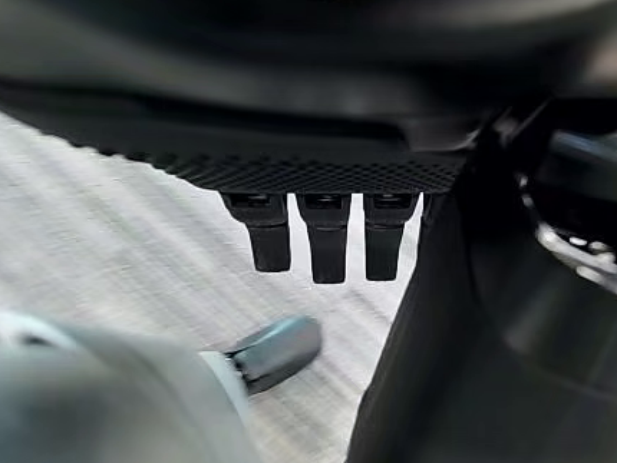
Along the optical axis, the spot at (337, 387) is offset behind the spot at (304, 164) by 53.9 centimeters.
Depth comparison of the spot at (63, 218) and the spot at (185, 45): the farther is the spot at (63, 218).
Comparing the spot at (102, 235) and the spot at (385, 366), the smaller distance from the camera belongs to the spot at (385, 366).
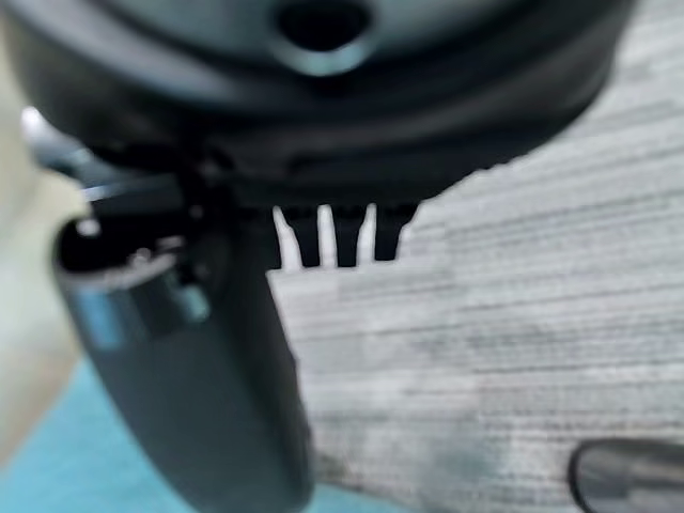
Along the optical axis, the spot at (214, 434) is offset behind the spot at (104, 84) by 3.4 centimeters.
